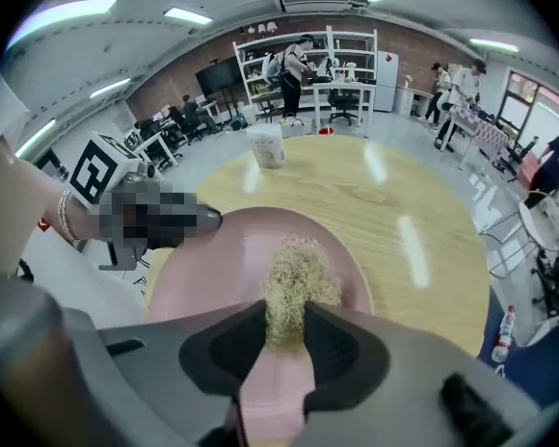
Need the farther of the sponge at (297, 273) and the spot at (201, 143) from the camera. The spot at (201, 143), by depth.
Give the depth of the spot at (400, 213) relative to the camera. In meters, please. Roughly 0.180 meters from the viewpoint.
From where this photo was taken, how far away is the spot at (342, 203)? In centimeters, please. Somewhere near 21.2 centimeters.
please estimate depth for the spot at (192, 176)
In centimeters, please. Close to 220.0 centimeters.
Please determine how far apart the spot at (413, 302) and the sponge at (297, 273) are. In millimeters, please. roughly 141 millimeters
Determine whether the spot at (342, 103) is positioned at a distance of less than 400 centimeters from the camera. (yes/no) yes
